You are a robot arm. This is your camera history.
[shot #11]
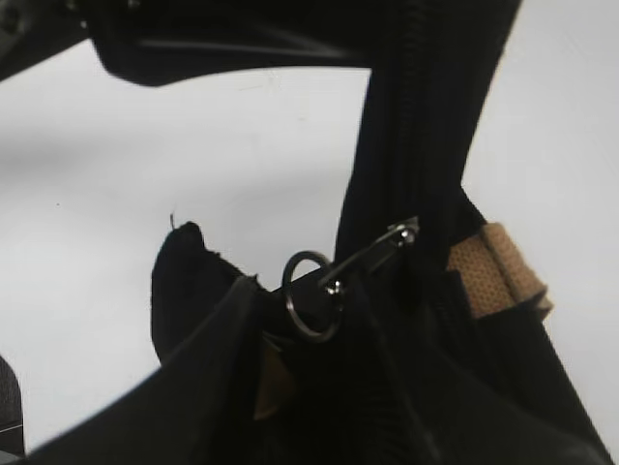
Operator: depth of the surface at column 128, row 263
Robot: 333 mm.
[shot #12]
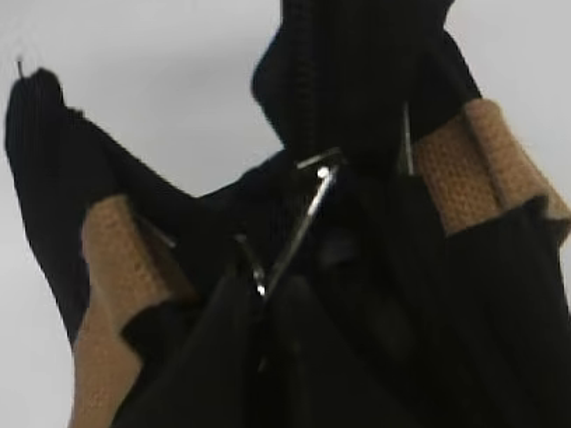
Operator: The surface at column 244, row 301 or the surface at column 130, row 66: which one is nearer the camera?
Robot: The surface at column 244, row 301 is the nearer one.
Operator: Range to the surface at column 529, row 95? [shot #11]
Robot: 423 mm from the camera.
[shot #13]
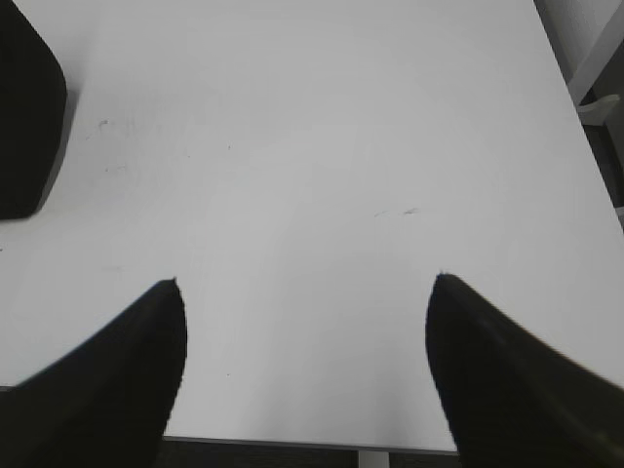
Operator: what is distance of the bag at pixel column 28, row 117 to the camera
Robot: Depth: 362 mm.
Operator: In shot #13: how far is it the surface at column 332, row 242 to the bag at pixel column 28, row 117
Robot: roughly 250 mm
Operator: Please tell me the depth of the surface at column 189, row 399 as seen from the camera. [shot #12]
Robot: 81 mm or so.
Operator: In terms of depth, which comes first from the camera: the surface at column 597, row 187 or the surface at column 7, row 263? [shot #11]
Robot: The surface at column 7, row 263 is the nearer one.
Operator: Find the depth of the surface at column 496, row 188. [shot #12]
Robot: 177 mm or so.
